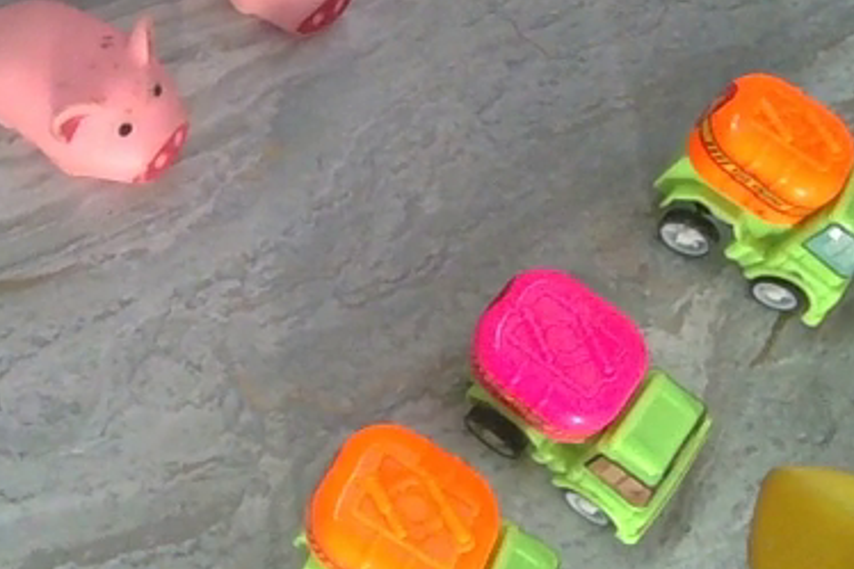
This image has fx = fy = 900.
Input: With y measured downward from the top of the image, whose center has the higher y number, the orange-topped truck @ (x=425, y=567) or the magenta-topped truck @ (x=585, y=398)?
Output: the orange-topped truck
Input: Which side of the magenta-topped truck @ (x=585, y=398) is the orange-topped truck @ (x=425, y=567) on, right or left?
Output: left
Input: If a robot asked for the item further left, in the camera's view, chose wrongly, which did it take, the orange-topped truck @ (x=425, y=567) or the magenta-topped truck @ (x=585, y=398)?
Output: the magenta-topped truck
